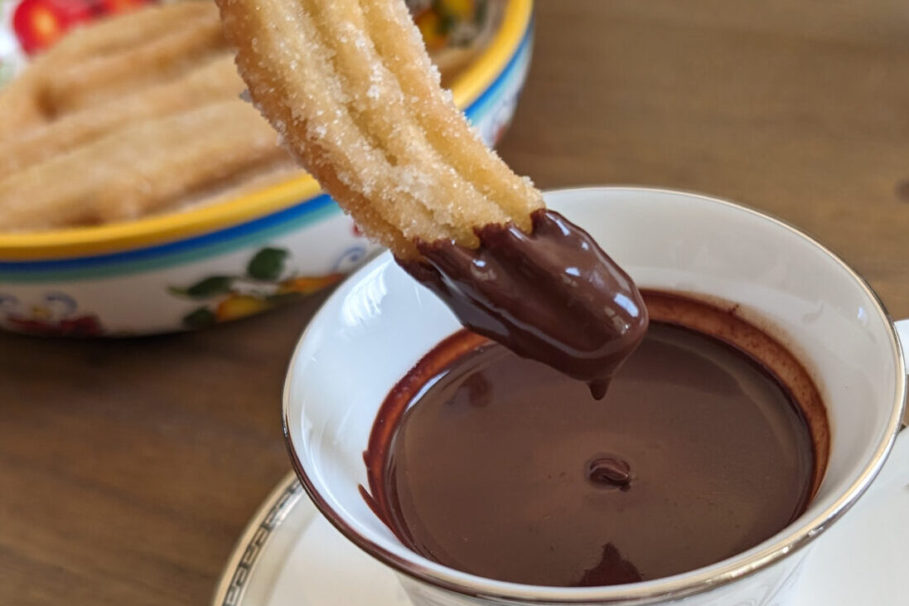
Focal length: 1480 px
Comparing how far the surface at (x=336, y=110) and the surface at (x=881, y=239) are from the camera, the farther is the surface at (x=881, y=239).
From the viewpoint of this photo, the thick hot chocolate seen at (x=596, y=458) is 21.2 cm away.
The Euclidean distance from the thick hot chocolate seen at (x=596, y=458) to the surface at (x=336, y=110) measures 6.2 cm.
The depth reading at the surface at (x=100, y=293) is 26.7 cm.
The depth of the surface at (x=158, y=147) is 28.3 cm.
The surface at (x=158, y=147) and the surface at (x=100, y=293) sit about 3.4 cm from each other.
